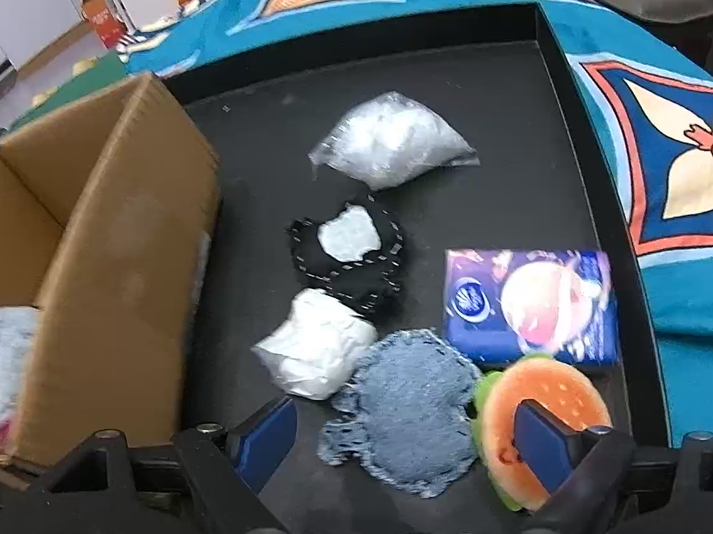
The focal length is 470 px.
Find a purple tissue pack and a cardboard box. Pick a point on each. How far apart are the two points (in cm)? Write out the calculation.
Purple tissue pack: pixel (511, 305), depth ≈ 18.6 cm
Cardboard box: pixel (85, 220), depth ≈ 15.0 cm
Offset across the image ≈ 17.1 cm
Depth offset = 18.6 - 15.0 = 3.6 cm
Straight-line distance = sqrt(offset across the image^2 + depth offset^2) = sqrt(17.1^2 + 3.6^2) = 17.5 cm
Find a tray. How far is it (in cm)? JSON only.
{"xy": [490, 70], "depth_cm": 28.9}
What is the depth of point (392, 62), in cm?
31.3
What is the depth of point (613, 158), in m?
0.24
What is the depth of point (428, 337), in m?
0.18
